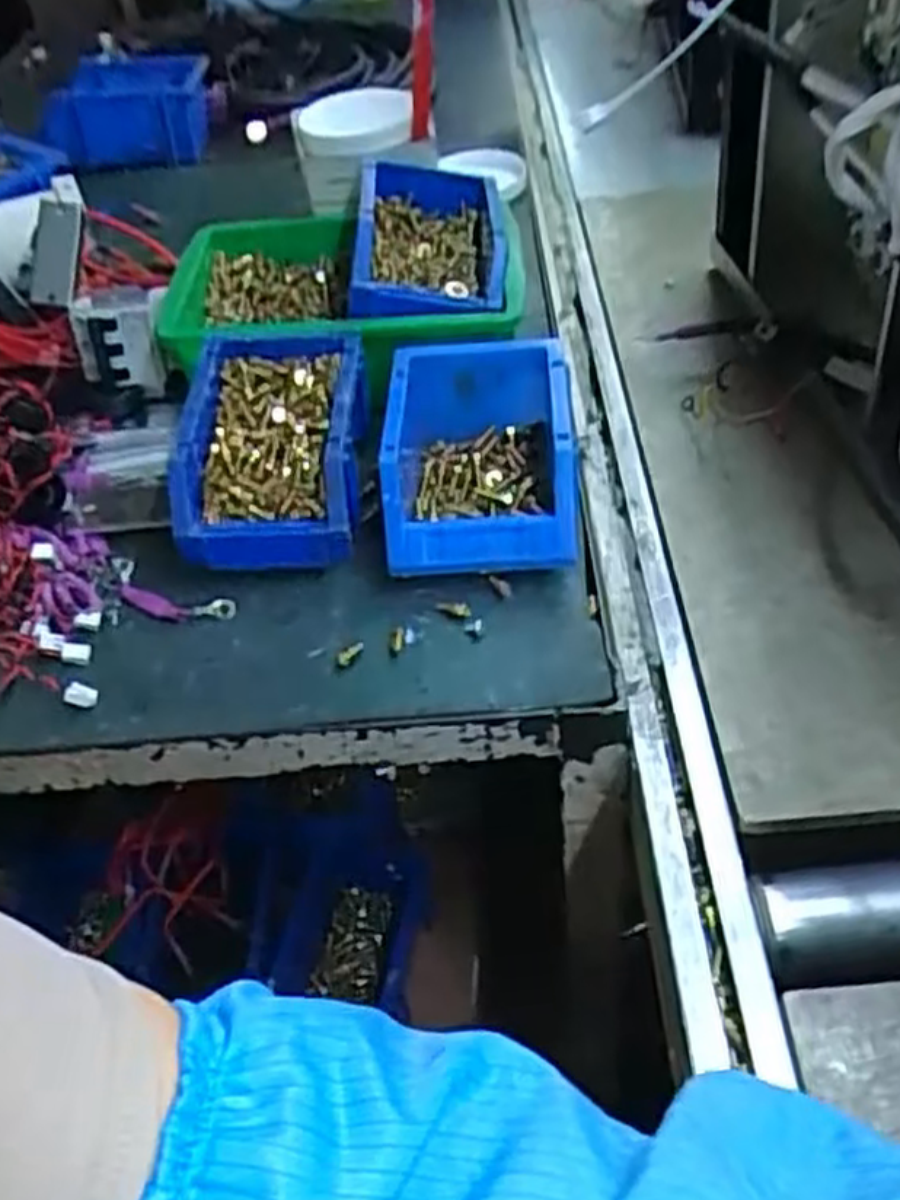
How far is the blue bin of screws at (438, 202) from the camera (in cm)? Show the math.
Edge pixels: (353, 239), (507, 239)
Real span ~ 11.6 cm
Apparent span = 507 - 353 = 154 px
Focal length ~ 1020 px
Distance from the camera = focal length * real span / apparent span = 1020 * 11.6 / 154 = 76.8 cm
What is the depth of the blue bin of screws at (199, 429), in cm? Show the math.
Edge pixels: (263, 336), (263, 572)
Real span ~ 15.0 cm
Apparent span = 572 - 336 = 236 px
Distance from the camera = focal length * real span / apparent span = 1020 * 15.0 / 236 = 64.8 cm
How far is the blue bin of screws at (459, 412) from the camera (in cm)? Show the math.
Edge pixels: (478, 342), (478, 573)
Real span ~ 14.4 cm
Apparent span = 573 - 342 = 231 px
Distance from the camera = focal length * real span / apparent span = 1020 * 14.4 / 231 = 63.6 cm
